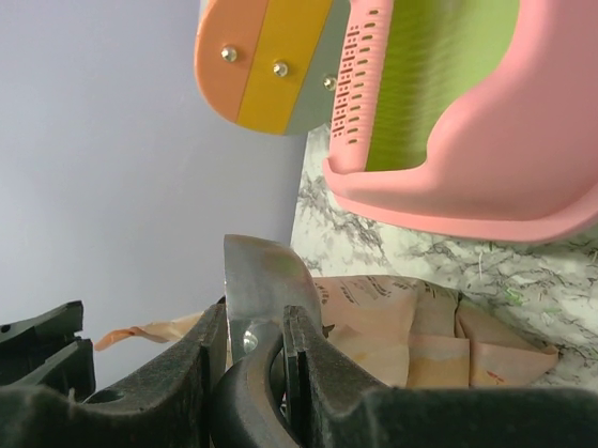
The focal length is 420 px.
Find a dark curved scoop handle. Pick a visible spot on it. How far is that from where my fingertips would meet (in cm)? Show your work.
Where the fingertips would meet: pixel (256, 310), depth ≈ 14.9 cm
Dark curved scoop handle: pixel (256, 443), depth ≈ 8.5 cm
Forward = object depth - fingertip depth = 8.5 - 14.9 = -6.4 cm
Right of the fingertips ≈ 0.3 cm
Down from the fingertips ≈ 1.9 cm
Distance = √(forward² + right² + down²) = √((-6.4)² + 0.3² + 1.9²) = 6.7 cm
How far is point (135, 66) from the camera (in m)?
0.78
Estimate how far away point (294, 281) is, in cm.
17.7
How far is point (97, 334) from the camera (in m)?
0.86
